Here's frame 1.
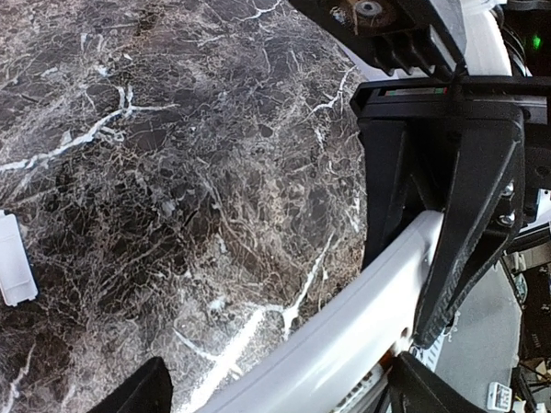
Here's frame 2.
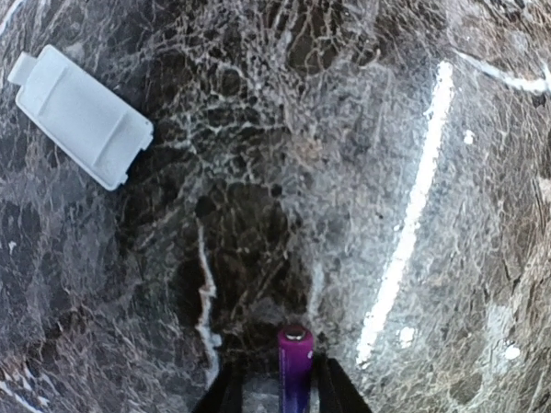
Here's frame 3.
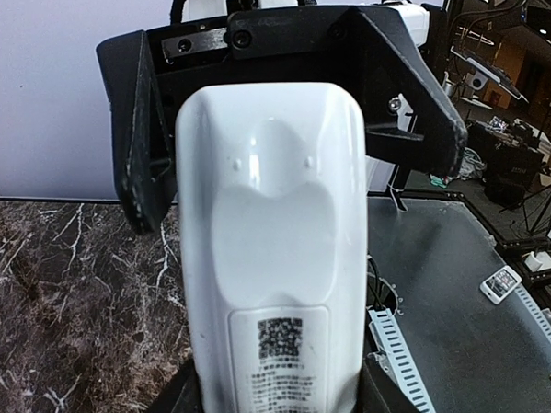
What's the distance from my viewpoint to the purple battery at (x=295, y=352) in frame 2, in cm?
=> 8.5
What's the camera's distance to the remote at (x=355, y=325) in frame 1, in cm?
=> 7.7
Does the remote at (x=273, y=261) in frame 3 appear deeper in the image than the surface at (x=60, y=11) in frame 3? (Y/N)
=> N
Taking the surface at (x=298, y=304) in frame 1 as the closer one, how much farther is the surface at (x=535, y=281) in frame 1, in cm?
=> 246.1
